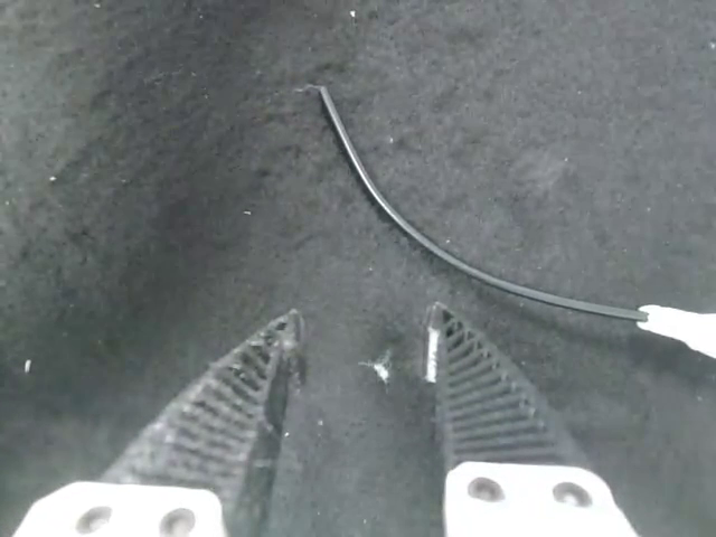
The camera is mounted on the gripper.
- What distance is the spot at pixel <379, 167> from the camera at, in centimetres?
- 16.4 centimetres
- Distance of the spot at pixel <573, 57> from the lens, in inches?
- 6.8 inches
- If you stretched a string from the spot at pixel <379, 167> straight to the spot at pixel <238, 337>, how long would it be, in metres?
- 0.070 metres
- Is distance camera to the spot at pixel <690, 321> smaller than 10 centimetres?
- Nope
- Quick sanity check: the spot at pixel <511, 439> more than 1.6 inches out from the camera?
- Yep
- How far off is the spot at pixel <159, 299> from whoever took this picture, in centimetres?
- 15.5 centimetres
